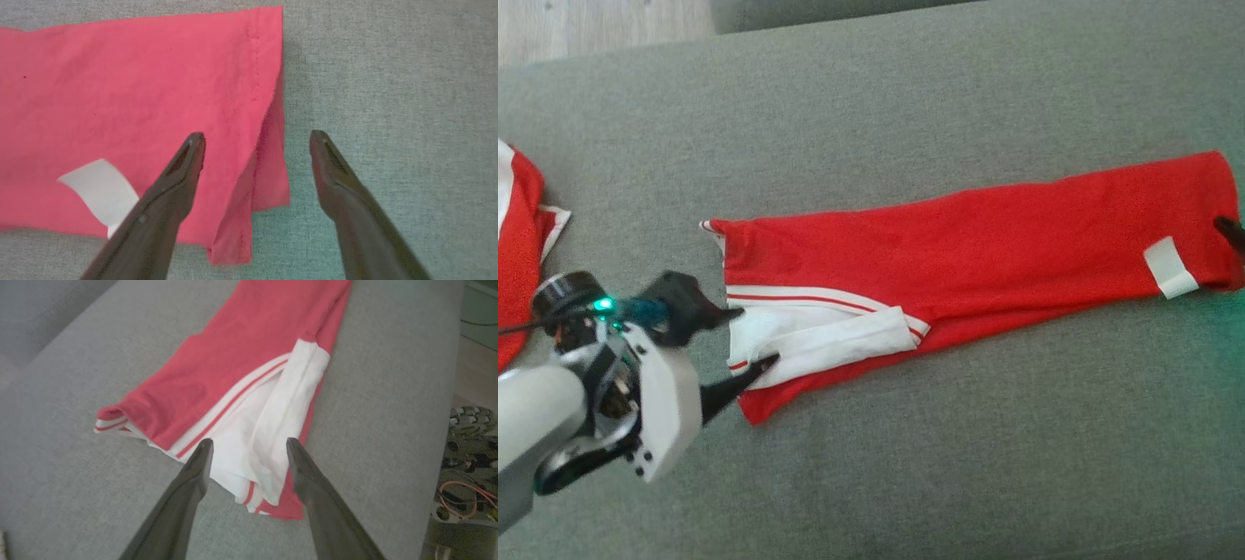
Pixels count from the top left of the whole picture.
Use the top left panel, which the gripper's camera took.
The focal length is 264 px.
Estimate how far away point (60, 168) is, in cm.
13.7
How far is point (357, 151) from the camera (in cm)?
14.1
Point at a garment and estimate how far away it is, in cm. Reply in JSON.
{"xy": [96, 91], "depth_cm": 14.2}
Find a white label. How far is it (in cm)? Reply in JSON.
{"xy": [99, 188], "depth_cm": 12.2}
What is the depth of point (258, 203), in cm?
13.2
